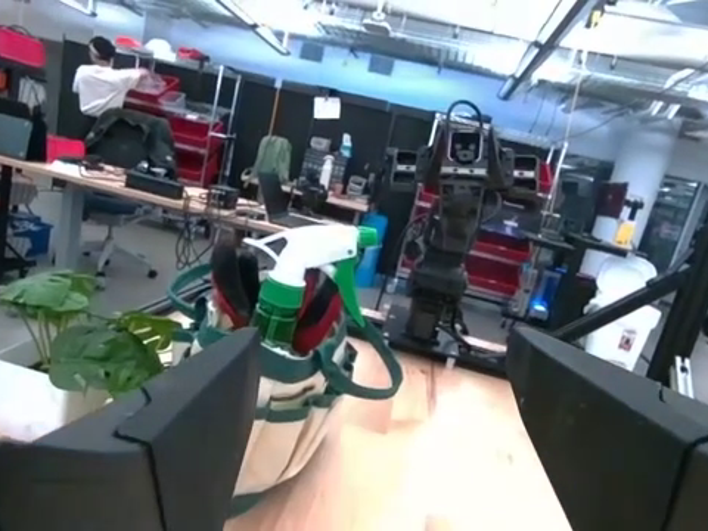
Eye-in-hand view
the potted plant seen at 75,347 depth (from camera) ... 1.1 feet
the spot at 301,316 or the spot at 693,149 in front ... the spot at 301,316
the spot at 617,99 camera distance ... 14.0 feet
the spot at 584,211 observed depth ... 13.4 feet
